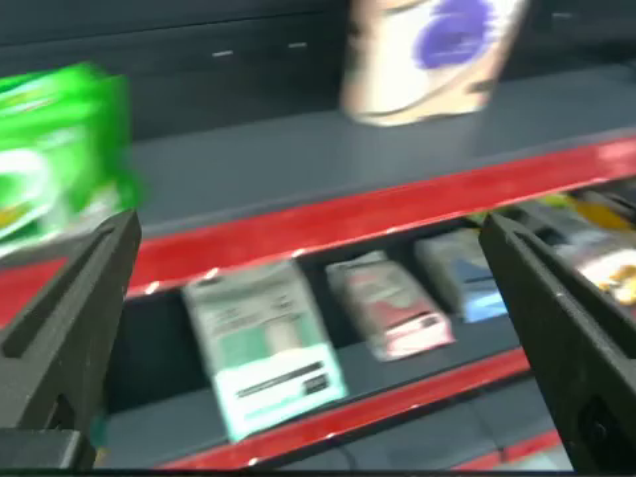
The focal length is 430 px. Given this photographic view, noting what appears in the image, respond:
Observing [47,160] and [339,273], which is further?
[339,273]

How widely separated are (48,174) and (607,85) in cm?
57.9

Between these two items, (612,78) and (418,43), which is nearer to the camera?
(418,43)

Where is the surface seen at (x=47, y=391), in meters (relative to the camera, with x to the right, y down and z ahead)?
(-0.047, 0.027, 0.071)

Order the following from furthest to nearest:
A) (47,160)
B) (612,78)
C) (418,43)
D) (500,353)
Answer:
1. (500,353)
2. (612,78)
3. (418,43)
4. (47,160)

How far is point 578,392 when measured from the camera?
9.2 centimetres

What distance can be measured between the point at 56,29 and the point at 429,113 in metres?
0.429

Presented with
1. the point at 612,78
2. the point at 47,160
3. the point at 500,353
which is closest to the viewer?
the point at 47,160

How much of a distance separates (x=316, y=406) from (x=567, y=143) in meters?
0.465

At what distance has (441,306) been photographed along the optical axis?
815 mm

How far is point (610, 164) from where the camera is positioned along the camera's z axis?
17.62 inches

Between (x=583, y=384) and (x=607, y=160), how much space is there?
43.2 centimetres

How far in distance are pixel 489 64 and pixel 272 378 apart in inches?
19.02

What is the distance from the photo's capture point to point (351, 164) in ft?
1.274

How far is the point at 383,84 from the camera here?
0.414m

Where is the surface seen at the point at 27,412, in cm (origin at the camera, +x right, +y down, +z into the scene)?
(-4.6, 2.8, 6.4)

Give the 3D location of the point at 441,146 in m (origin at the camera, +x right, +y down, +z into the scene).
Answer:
(0.112, -0.084, 0.412)

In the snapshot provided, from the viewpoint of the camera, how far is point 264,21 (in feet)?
1.821

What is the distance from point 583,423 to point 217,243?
27.2cm

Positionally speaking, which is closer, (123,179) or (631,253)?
(123,179)

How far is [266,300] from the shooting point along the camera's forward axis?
67.9 cm

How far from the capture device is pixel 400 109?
43.1 centimetres

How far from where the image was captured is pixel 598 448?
8.7cm
